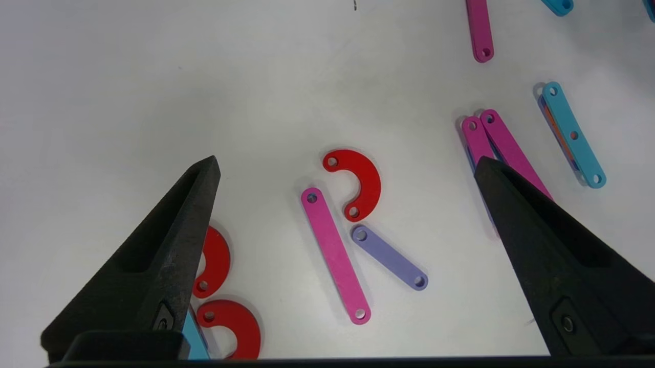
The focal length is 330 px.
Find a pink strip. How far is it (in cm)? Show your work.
Pixel: (312, 200)
Opposite edges: (308, 189), (363, 323)
Span in the image = sqrt((363 - 308)**2 + (323 - 189)**2) = 145 px
Real span ~ 13.1 cm
Distance from the camera = focal length * real span / span in the image = 330 * 13.1 / 145 = 29.8 cm
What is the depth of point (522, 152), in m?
0.32
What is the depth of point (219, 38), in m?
0.31
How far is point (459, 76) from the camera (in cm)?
33.3
